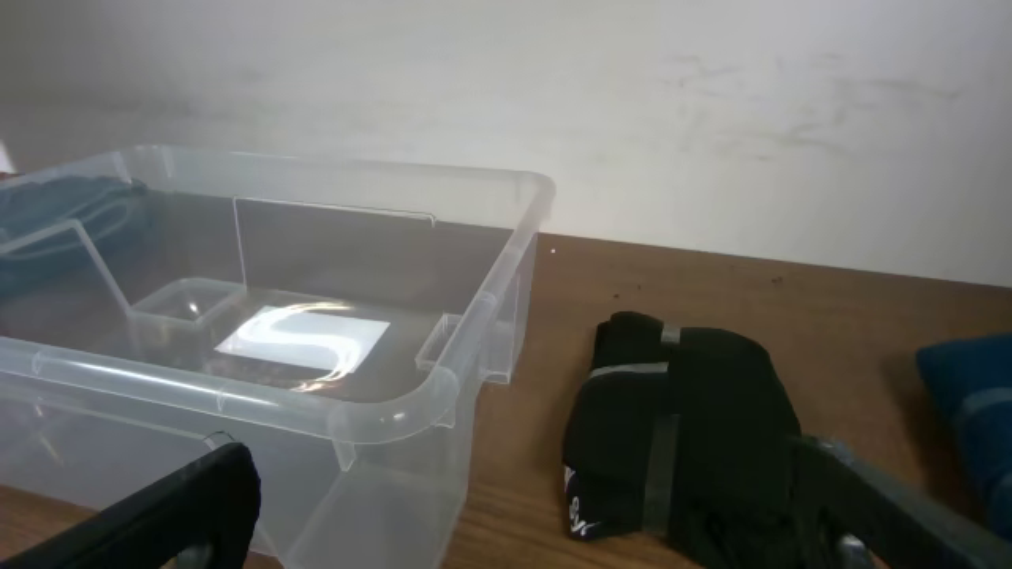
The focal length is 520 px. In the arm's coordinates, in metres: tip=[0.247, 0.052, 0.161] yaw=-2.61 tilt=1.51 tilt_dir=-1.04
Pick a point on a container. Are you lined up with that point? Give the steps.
Container: pixel (397, 402)
Going straight down, the gripper lands: below the image
Offset right in the image ≈ -0.035 m
Offset up in the image ≈ 0.066 m
Image right, in the arm's axes = (cos(yaw), sin(yaw)) = (cos(-2.61), sin(-2.61)) = (-0.862, -0.507)
Image up, in the arm's axes = (-sin(yaw), cos(yaw)) = (0.507, -0.862)
Move = offset right · image right + offset up · image up = -0.035 · (-0.862, -0.507) + 0.066 · (0.507, -0.862) = (0.064, -0.039) m
Target = tip + move = (0.247, 0.052) + (0.064, -0.039) = (0.311, 0.013) m
Length of the move = √(0.064² + (-0.039)²) = 0.075 m
Lined up (within 0.02 m)? 0.075 ≥ 0.02, so no
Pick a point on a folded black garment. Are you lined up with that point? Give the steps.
Folded black garment: pixel (680, 427)
Going straight down, the gripper lands: below the image
Offset right in the image ≈ 0.097 m
Offset up in the image ≈ 0.140 m
Image right, in the arm's axes = (cos(yaw), sin(yaw)) = (cos(-2.61), sin(-2.61)) = (-0.862, -0.507)
Image up, in the arm's axes = (-sin(yaw), cos(yaw)) = (0.507, -0.862)
Move = offset right · image right + offset up · image up = 0.097 · (-0.862, -0.507) + 0.140 · (0.507, -0.862) = (-0.013, -0.170) m
Target = tip + move = (0.247, 0.052) + (-0.013, -0.170) = (0.234, -0.118) m
Length of the move = √((-0.013)² + (-0.170)²) = 0.170 m
Lined up (within 0.02 m)? 0.170 ≥ 0.02, so no
